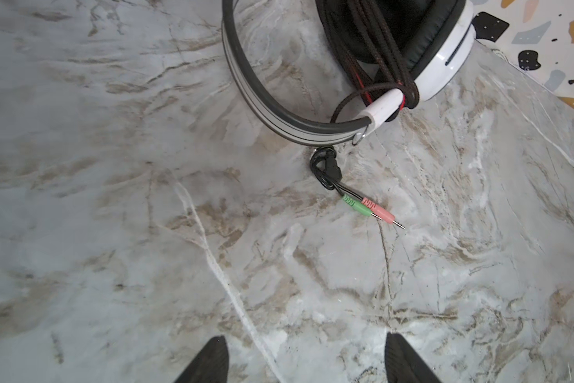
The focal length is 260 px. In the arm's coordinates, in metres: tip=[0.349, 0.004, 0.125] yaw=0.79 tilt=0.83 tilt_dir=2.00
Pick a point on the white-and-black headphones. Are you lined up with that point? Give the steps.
White-and-black headphones: at (427, 15)
Spot straight below the gripper: (249, 320)
Gap right in the picture ≈ 0.113 m
Gap up in the picture ≈ 0.217 m
Picture right, in the arm's axes = (cos(yaw), sin(yaw)) = (cos(0.79), sin(0.79)) = (0.704, 0.710)
Picture up, in the arm's axes = (-sin(yaw), cos(yaw)) = (-0.710, 0.704)
Move = gap right · picture right + gap up · picture up = 0.113 · (0.704, 0.710) + 0.217 · (-0.710, 0.704) = (-0.075, 0.233) m
Goal = tip + move = (0.349, 0.004) + (-0.075, 0.233) = (0.274, 0.237) m
Distance to move = √((-0.075)² + 0.233²) = 0.245 m
Lined up (within 0.02 m)? 0.245 ≥ 0.02, so no
